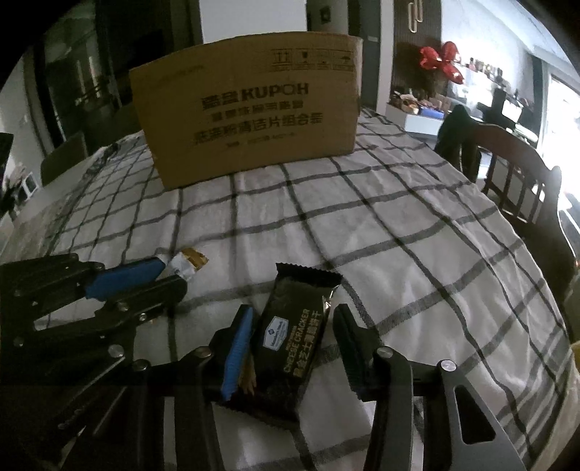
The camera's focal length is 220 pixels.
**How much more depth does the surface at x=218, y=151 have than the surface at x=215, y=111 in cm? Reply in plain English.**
3.4 centimetres behind.

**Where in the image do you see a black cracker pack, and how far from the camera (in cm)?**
x=295, y=333, 11.0 centimetres

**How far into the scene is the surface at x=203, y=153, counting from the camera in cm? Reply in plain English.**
Approximately 20.2 centimetres.

